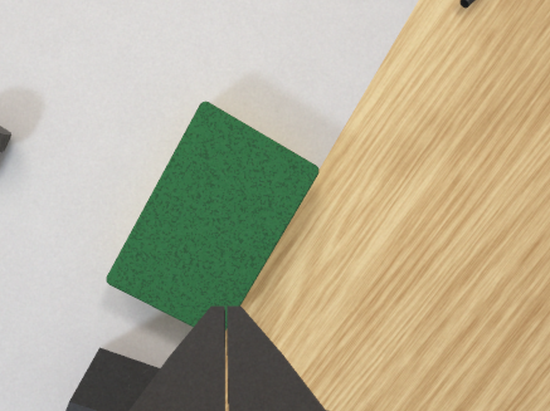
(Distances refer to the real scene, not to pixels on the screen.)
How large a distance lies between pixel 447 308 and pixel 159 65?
0.215 metres

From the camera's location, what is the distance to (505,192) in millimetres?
249

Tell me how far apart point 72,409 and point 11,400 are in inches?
3.11

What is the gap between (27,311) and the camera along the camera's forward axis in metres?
0.215

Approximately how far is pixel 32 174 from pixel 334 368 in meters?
0.205

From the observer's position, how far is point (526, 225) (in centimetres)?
25.4

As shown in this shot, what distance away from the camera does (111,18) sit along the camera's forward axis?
0.202 metres

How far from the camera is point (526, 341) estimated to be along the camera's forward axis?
265 millimetres

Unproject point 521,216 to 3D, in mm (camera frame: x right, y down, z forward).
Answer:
(141, 7, 253)

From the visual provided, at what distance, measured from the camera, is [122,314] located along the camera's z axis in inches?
8.80

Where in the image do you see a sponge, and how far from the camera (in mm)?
(212, 218), 200 mm

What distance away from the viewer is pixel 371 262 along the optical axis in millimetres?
243

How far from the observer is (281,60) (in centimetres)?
21.9

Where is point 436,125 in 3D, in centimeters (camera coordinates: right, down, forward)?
(8.7, -4.4, 23.7)

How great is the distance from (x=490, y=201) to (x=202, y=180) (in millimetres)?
166
